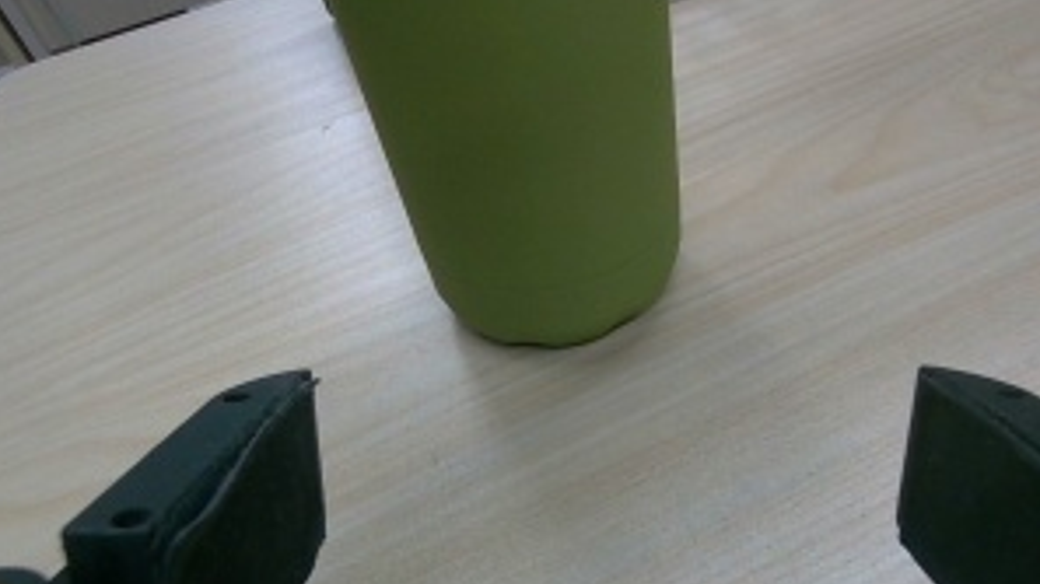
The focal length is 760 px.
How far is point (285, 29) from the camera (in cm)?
39.9
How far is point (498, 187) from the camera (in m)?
0.166
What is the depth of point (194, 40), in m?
0.411
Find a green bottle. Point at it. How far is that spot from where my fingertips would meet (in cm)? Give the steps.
Where the fingertips would meet: at (617, 404), depth: about 11.4 cm
Green bottle: at (505, 29), depth: about 14.2 cm
Forward = object depth - fingertip depth = 14.2 - 11.4 = 2.8 cm
Right of the fingertips: about -1.8 cm
Down from the fingertips: about -6.8 cm
Straight-line distance = sqrt(forward^2 + right^2 + down^2) = sqrt(2.8^2 + (-1.8)^2 + (-6.8)^2) = 7.6 cm
